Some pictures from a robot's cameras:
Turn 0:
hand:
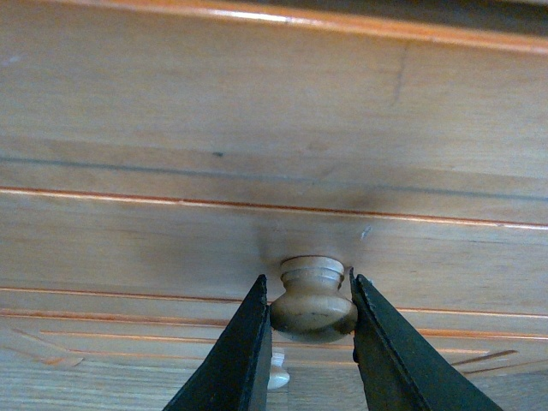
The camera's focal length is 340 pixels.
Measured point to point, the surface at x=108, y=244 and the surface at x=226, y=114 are 0.051 m apart.
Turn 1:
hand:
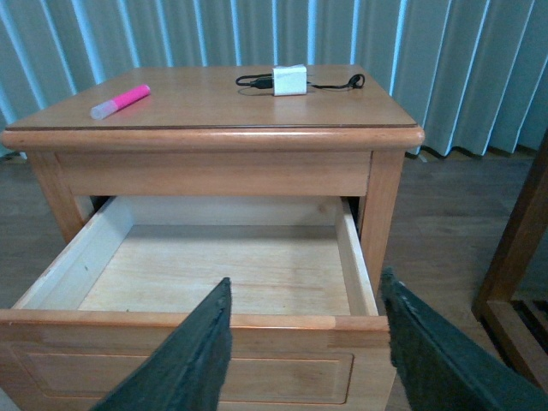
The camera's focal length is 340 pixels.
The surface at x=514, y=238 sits 0.626 m from the camera.
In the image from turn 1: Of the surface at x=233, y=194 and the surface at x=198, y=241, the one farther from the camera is the surface at x=198, y=241.
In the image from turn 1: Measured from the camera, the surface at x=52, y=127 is 0.386 m away.
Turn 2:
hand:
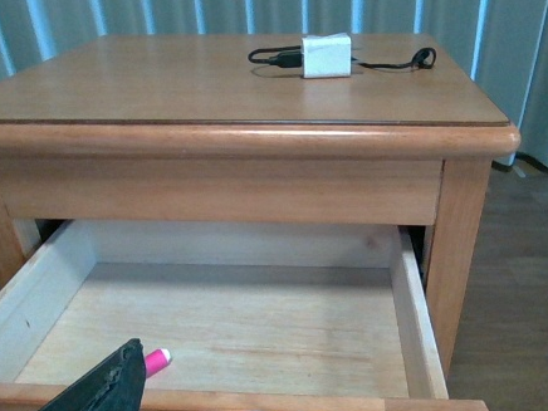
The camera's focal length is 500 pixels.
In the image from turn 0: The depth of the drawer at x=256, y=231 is 0.078 m.
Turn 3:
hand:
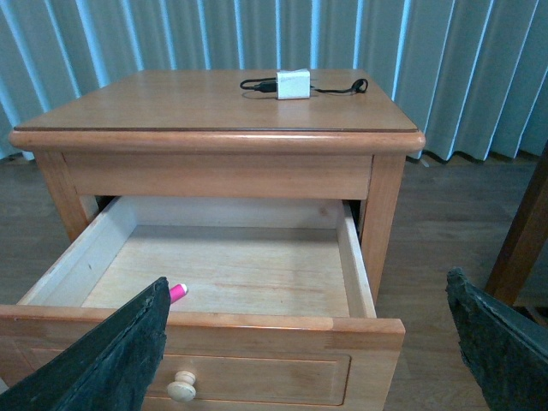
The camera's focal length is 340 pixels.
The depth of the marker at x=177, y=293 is 0.425 m.
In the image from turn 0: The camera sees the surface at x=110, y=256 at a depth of 0.089 m.
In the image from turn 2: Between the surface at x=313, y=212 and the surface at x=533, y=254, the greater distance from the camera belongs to the surface at x=533, y=254.
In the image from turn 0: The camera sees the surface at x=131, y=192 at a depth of 0.065 m.
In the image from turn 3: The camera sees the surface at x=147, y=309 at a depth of 0.083 m.
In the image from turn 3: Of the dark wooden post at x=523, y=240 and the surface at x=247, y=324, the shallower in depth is the surface at x=247, y=324.
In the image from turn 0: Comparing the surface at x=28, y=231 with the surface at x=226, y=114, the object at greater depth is the surface at x=28, y=231.
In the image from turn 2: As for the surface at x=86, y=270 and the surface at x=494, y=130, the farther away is the surface at x=86, y=270.
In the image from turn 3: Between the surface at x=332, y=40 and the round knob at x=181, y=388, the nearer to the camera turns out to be the round knob at x=181, y=388.
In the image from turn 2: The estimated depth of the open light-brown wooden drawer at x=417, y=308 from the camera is 0.372 m.
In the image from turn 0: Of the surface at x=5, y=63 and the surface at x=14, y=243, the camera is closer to the surface at x=5, y=63.
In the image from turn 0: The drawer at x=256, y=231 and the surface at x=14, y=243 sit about 0.059 m from each other.
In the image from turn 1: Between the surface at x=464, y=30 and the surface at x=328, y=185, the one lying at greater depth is the surface at x=464, y=30.
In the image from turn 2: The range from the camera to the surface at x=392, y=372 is 0.404 m.
